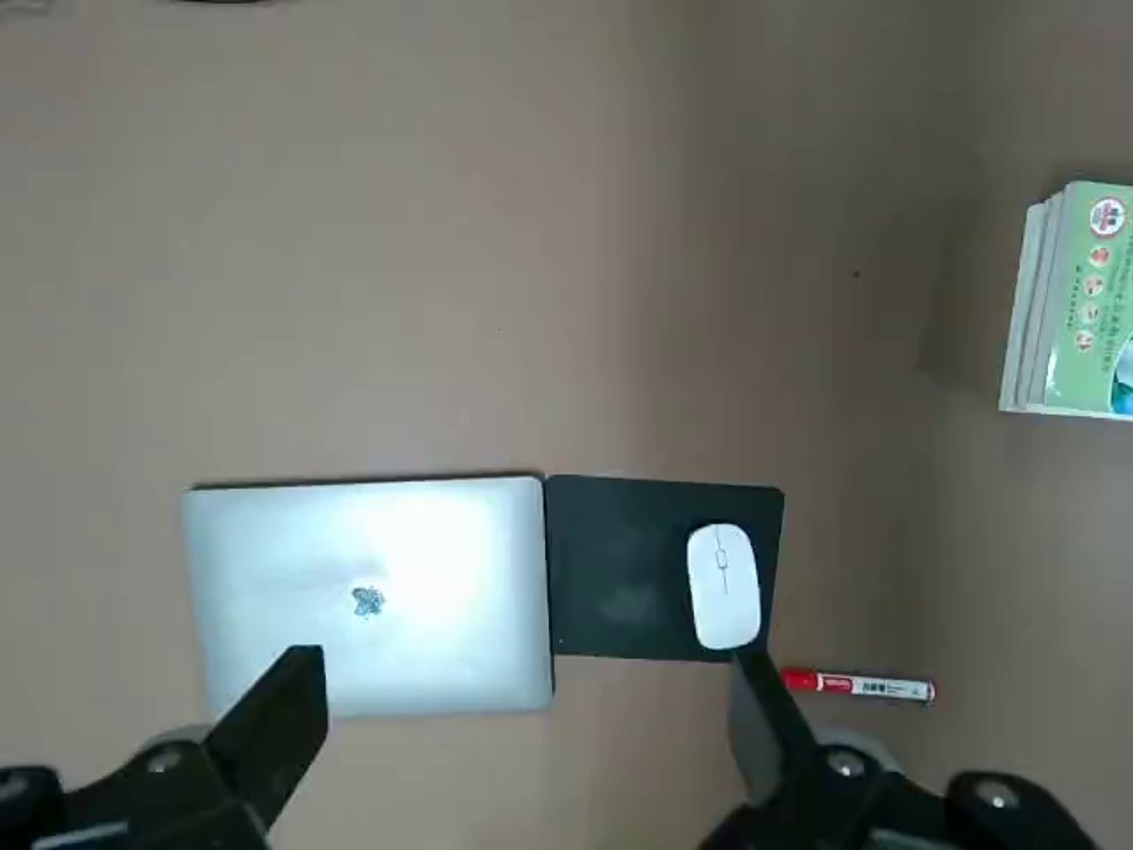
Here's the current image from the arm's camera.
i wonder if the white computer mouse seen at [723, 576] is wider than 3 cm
Yep
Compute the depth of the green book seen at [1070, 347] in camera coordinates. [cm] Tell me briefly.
Close to 54.0 cm.
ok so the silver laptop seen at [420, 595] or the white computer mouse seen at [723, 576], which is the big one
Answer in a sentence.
That's the silver laptop.
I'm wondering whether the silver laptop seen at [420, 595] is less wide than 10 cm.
Nope
